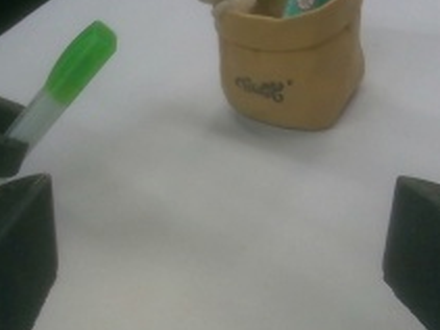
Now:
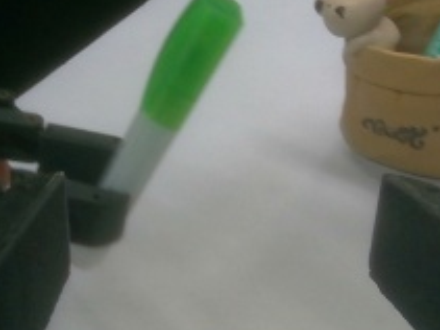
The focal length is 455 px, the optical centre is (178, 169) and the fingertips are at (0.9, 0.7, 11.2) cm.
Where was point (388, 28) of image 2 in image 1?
out of view
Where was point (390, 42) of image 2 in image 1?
[247, 7]
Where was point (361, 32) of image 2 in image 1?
out of view
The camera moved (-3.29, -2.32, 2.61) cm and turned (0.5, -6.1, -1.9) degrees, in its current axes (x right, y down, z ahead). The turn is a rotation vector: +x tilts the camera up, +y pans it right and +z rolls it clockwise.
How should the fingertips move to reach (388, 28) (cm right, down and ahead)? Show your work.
In image 1: out of view, so can't triangulate
Estimated depth ≈ 20.6 cm
Right of the camera = (x - centre x) · depth / focal length = (388 - 178) · 20.6 / 455 = 9.5 cm
Down from the camera = (y - centre y) · depth / focal length = (28 - 169) · 20.6 / 455 = -6.4 cm
Offset = (right, down, depth) - fingertips = (9.5, -6.4, 20.6) - (0.9, 0.7, 11.2) = (8.6, -7.1, 9.4) cm
Between the fingers? no
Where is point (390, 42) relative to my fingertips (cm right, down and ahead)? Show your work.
In image 1: (247, 7)
Lens distortion: small
With the camera's turn undone = (247, 7) rotated by (-0.5, 6.1, 1.9) degrees = (303, 11)
Disparity in x = 303 - 390 = -87 px
Pixels from centre = 303 - 178 = 125 px
Depth = (focal length · move right - pixels from centre · move ahead) / disparity = (455 · (-3.29) - 125 · 2.61) / (-87) = (-1496.95 - 326.25) / (-87) = -1823.2 / (-87) = 21.0 cm
Right of the camera = (x - centre x) · depth / focal length = (390 - 178) · 21.0 / 455 = 9.8 cm
Down from the camera = (y - centre y) · depth / focal length = (42 - 169) · 21.0 / 455 = -5.9 cm
Offset = (right, down, depth) - fingertips = (9.8, -5.9, 21.0) - (0.9, 0.7, 11.2) = (8.9, -6.6, 9.8) cm
Between the fingers? no
